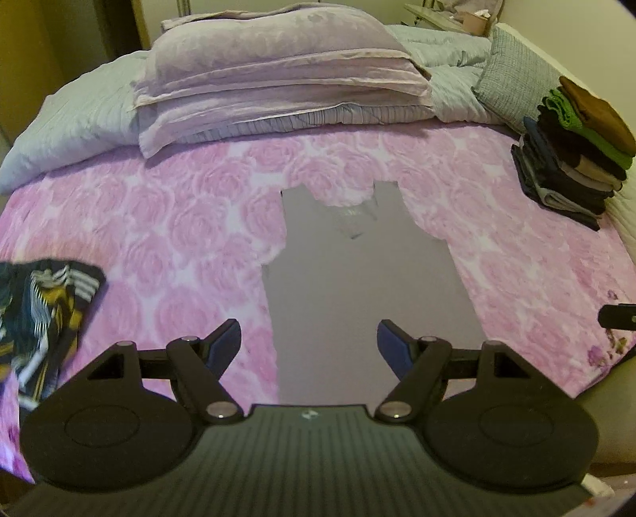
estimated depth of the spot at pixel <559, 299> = 47.4 cm
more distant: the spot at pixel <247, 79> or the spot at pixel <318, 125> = the spot at pixel <318, 125>
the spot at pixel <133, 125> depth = 58.4 cm
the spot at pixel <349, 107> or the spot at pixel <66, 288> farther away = the spot at pixel <349, 107>
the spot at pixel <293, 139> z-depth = 68.7 cm
